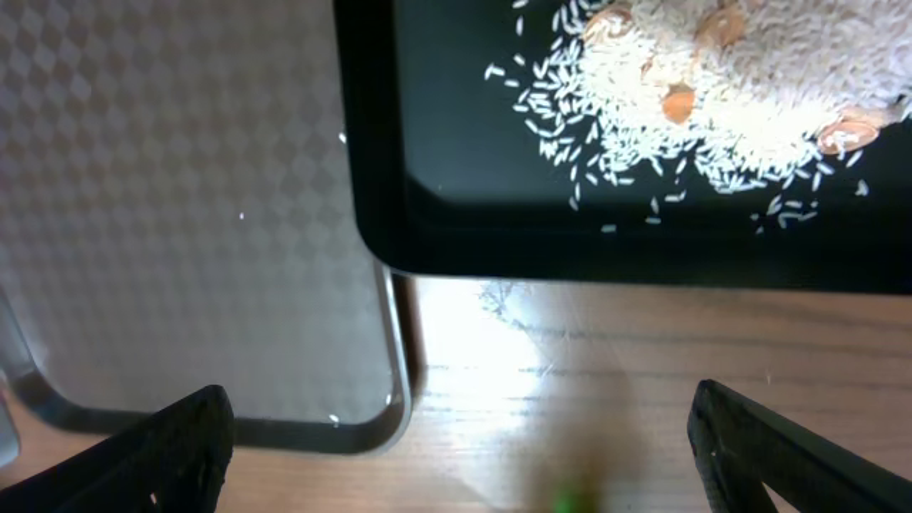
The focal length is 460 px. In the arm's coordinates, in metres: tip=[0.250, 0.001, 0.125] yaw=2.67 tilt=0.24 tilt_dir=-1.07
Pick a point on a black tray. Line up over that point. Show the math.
Black tray: at (463, 211)
Where the gripper would land: (506, 256)
Gap right in the picture ≈ -0.022 m
Gap up in the picture ≈ 0.015 m
Picture right, in the arm's axes = (cos(yaw), sin(yaw)) = (cos(2.67), sin(2.67)) = (-0.891, 0.454)
Picture up, in the arm's axes = (-sin(yaw), cos(yaw)) = (-0.454, -0.891)
Move = gap right × picture right + gap up × picture up = -0.022 × (-0.891, 0.454) + 0.015 × (-0.454, -0.891) = (0.013, -0.023) m
New position = tip + move = (0.250, 0.001) + (0.013, -0.023) = (0.263, -0.022) m
Distance to move = √(0.013² + (-0.023)²) = 0.026 m
Lined up before moving (within 0.02 m)? 0.026 ≥ 0.02, so no
